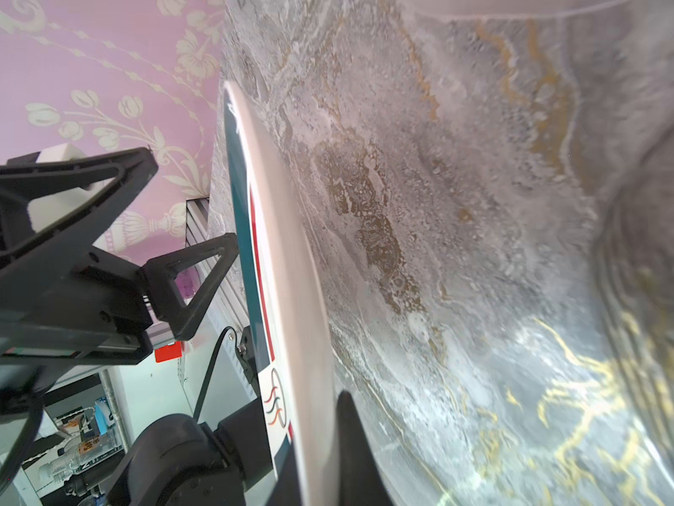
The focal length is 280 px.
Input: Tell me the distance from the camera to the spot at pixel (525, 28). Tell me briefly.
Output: It's about 10.4 cm away.
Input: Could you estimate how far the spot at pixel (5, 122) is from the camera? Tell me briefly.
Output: Its depth is about 25.2 cm.
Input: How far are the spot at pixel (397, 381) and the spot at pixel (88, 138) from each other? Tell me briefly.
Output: About 38.6 cm apart.
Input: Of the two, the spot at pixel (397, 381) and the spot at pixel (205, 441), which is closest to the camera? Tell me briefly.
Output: The spot at pixel (397, 381), I think.
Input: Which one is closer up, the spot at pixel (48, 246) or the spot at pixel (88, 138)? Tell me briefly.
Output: The spot at pixel (48, 246) is closer to the camera.
